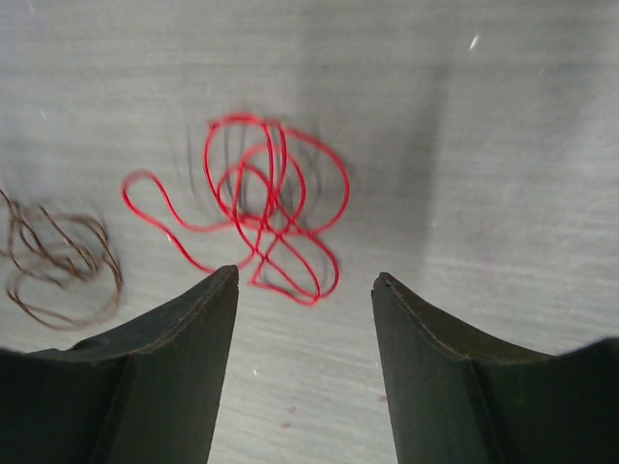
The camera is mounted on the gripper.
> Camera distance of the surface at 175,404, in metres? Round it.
approximately 0.08 m
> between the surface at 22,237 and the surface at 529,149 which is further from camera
the surface at 22,237
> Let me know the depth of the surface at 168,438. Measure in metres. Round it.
approximately 0.08 m
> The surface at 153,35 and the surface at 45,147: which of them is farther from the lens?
the surface at 45,147
